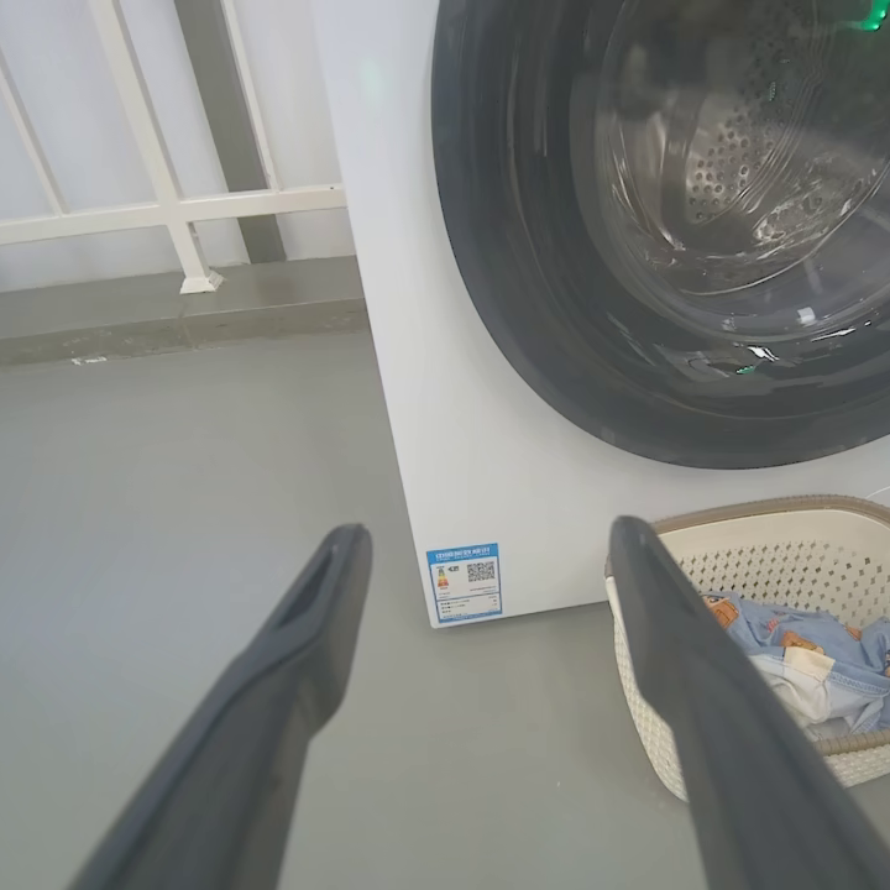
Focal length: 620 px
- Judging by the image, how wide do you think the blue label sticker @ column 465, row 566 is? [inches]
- 2.5 inches, roughly.
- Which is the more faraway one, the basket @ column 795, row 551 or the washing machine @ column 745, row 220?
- That would be the basket.
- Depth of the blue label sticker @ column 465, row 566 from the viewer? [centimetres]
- It's about 55.5 centimetres away.
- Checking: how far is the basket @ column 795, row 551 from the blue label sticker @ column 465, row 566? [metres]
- About 0.312 metres.
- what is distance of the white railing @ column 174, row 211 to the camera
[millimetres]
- 1036 millimetres, roughly.
